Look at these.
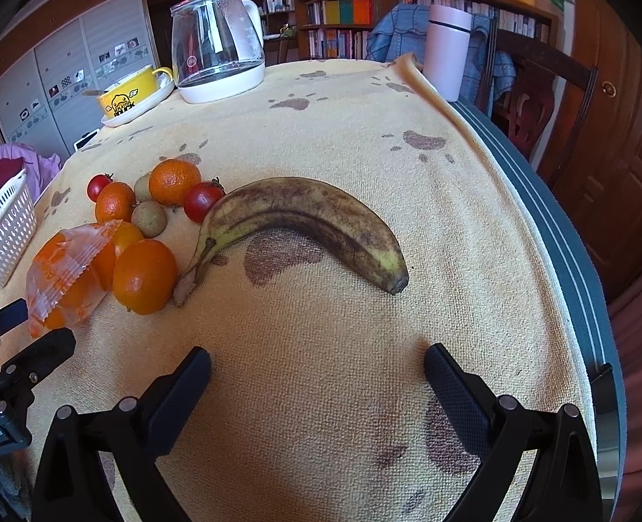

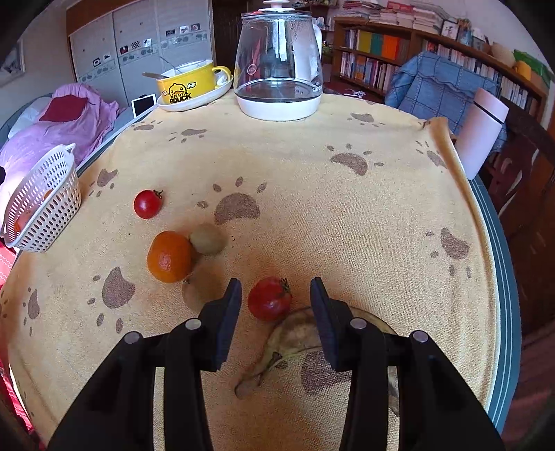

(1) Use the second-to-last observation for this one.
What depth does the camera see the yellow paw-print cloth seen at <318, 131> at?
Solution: around 229 millimetres
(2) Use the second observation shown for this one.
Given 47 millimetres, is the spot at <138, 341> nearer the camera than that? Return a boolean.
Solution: false
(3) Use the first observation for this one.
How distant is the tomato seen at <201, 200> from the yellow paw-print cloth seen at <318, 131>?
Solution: around 136 millimetres
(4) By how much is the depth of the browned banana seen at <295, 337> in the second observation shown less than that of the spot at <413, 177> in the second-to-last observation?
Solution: 70 millimetres
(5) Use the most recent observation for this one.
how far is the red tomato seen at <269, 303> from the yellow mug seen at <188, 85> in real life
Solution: around 423 millimetres
